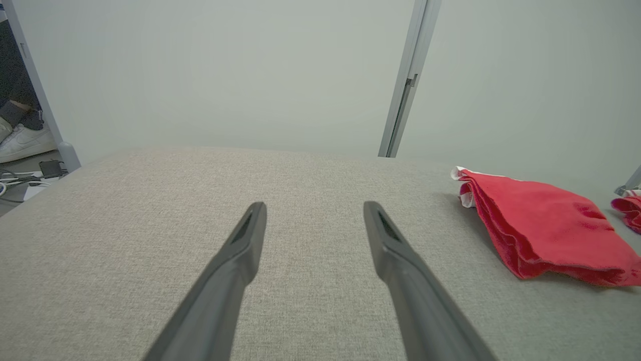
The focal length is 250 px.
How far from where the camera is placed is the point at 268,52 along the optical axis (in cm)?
63.9

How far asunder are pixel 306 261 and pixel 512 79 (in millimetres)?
854

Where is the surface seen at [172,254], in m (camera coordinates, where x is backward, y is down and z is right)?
(-0.225, 0.060, -0.139)

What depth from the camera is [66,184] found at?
326 millimetres

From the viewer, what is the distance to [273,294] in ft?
0.666

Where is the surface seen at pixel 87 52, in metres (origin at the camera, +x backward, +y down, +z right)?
(-0.601, -0.359, -0.609)

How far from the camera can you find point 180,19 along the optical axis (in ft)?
1.922

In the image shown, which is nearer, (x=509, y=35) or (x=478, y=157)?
(x=509, y=35)

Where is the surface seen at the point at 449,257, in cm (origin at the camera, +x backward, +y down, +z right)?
(-25.4, 7.0, 13.3)

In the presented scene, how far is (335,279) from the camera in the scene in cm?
22.0

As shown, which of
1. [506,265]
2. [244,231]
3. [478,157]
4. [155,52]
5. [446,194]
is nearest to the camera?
[244,231]

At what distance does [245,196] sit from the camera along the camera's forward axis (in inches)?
12.35

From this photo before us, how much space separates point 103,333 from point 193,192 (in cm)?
17.9

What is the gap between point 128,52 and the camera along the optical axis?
612 mm

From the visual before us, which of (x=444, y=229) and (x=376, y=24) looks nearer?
(x=444, y=229)

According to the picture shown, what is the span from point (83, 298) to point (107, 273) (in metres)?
0.025

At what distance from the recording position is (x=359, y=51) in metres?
0.653

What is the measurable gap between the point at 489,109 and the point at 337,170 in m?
0.648

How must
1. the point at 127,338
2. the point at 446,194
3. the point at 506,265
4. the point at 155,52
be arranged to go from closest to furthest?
the point at 127,338, the point at 506,265, the point at 446,194, the point at 155,52

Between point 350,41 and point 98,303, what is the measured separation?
0.706 metres

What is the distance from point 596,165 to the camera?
2.873 feet

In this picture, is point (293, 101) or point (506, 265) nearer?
point (506, 265)

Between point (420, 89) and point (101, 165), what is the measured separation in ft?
2.554
